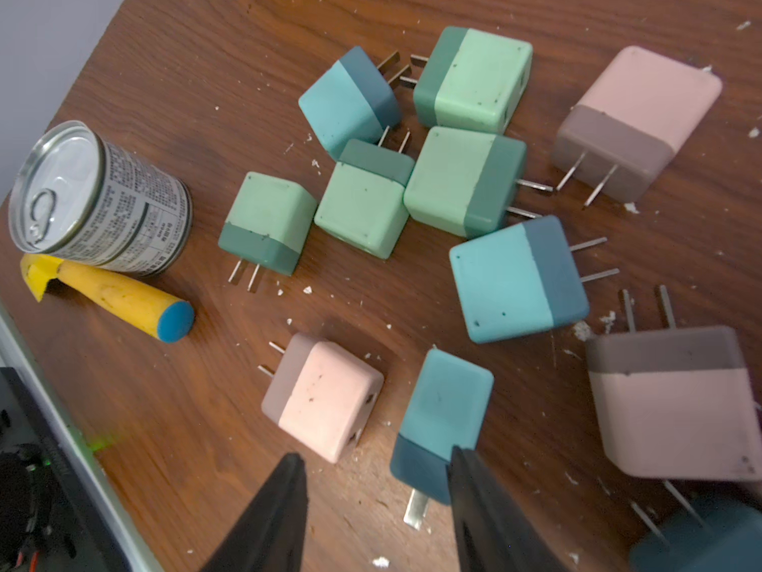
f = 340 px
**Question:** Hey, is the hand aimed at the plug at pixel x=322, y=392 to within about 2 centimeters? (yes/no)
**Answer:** No.

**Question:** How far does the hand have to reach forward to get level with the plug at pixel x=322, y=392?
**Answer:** 5.7 centimeters.

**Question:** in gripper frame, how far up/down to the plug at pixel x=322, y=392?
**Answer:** Down: 2.7 centimeters.

